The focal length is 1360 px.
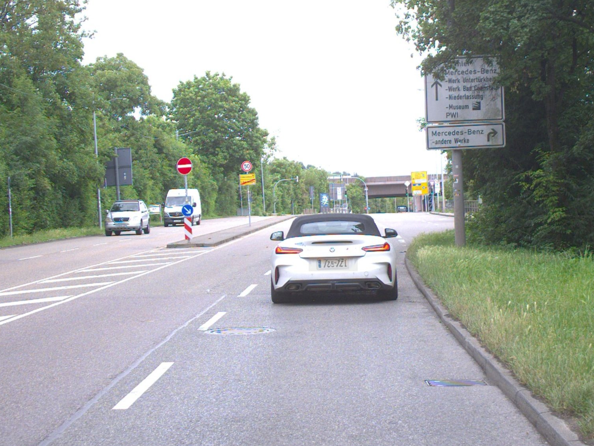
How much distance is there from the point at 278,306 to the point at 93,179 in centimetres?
5296

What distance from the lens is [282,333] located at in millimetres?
15920

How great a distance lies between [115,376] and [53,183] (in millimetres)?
52005

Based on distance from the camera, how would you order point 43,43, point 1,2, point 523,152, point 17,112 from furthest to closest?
point 43,43 > point 17,112 > point 1,2 > point 523,152

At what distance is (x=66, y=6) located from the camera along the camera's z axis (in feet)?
218

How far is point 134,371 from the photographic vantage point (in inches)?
492

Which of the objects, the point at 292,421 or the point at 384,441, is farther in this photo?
the point at 292,421

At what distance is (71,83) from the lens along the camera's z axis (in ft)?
226

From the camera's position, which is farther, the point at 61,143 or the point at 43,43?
the point at 43,43

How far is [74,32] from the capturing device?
220 feet

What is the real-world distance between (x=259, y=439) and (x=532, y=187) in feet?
91.8

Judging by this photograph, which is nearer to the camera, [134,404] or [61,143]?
[134,404]

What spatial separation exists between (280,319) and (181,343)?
3.05 m

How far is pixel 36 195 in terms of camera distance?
5931cm

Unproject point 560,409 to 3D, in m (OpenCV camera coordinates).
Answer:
(1.73, 1.22, 8.91)

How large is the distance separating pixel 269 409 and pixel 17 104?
59.9m

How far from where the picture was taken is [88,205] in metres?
72.6

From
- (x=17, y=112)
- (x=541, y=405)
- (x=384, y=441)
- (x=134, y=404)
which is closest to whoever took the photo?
(x=384, y=441)

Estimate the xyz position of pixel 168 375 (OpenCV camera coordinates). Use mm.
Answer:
(-1151, 1362, 12224)

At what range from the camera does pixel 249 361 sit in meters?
13.1

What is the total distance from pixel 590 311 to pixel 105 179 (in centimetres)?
6115

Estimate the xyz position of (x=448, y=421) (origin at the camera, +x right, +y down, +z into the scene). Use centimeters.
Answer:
(105, 136, 935)

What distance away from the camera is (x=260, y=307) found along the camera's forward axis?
65.5ft
